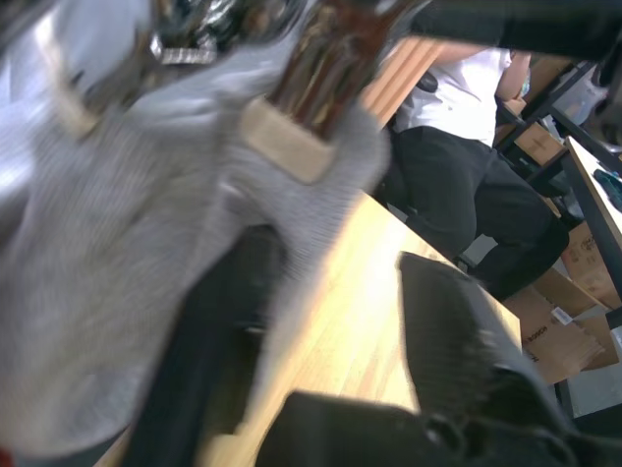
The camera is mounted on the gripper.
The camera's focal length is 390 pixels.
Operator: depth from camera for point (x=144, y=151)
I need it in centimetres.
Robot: 8.9 centimetres
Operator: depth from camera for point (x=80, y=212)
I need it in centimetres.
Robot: 8.8 centimetres
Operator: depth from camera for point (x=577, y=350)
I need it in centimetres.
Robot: 107.8 centimetres
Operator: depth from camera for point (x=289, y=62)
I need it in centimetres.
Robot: 9.2 centimetres
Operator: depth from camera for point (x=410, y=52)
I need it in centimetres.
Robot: 32.9 centimetres
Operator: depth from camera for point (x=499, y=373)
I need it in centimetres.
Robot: 6.1 centimetres
